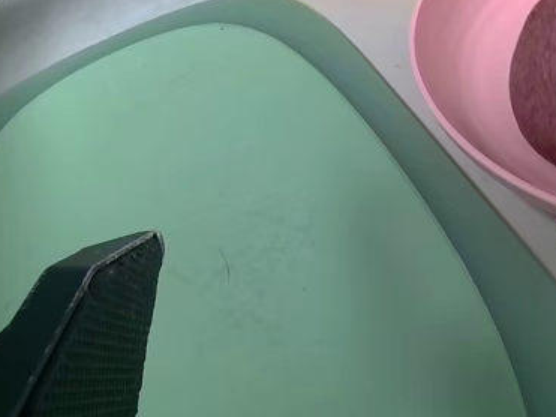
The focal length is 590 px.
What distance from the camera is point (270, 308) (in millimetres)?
185

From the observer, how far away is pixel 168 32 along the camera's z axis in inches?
11.89

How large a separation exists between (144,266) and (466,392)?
9.7 centimetres

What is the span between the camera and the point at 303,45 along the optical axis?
10.30 inches

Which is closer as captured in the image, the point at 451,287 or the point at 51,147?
the point at 451,287

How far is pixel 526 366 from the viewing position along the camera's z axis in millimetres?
150

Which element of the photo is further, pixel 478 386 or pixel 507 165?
pixel 507 165

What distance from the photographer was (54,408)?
6.3cm

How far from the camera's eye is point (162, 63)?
0.282 metres

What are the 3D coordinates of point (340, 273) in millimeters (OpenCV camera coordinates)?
(20, 21, 185)

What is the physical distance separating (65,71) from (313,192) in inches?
6.80

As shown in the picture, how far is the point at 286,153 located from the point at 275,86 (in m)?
0.039

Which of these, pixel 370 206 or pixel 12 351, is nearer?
pixel 12 351

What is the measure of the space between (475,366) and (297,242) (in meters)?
0.070

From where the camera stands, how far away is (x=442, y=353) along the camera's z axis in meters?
0.159

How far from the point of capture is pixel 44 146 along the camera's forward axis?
0.271 m

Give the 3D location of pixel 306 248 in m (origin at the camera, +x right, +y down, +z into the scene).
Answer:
(0.010, 0.013, 0.195)

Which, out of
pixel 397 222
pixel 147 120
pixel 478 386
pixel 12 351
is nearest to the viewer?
pixel 12 351

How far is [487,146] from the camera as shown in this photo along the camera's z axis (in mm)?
195

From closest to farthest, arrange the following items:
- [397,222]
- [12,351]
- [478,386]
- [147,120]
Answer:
[12,351], [478,386], [397,222], [147,120]

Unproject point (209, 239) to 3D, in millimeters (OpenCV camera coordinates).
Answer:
(-24, 11, 210)

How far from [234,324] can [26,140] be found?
0.504ft

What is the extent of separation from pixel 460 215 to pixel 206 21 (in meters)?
0.176
